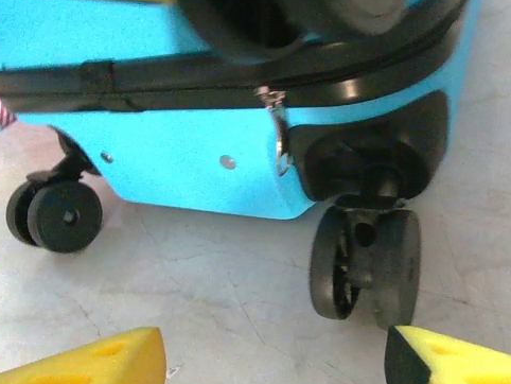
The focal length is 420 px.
A curtain drawn across the picture starting from the left side would cover which first, the luggage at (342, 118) or the smaller wheel at (20, 199)? the smaller wheel
If this photo were printed as a transparency, would the luggage appear on the right or left when viewed face-down? left
Which is nearer the right edge of the frame, the smaller wheel at (20, 199) or the large black wheel at (345, 1)? the large black wheel
In 'the smaller wheel at (20, 199) is ___ the camera than the luggage', which phrase, farther from or closer to, would make the sentence wrong? closer to
If someone wrongly assumed the luggage and the large black wheel at (345, 1) were equally far from the camera, would they underestimate or overestimate how big the large black wheel at (345, 1) is compared with the luggage? overestimate
Adding atmospheric haze in post, where far objects fade toward gray, which of the large black wheel at (345, 1) or the smaller wheel at (20, 199) would keep more of its original color? the large black wheel
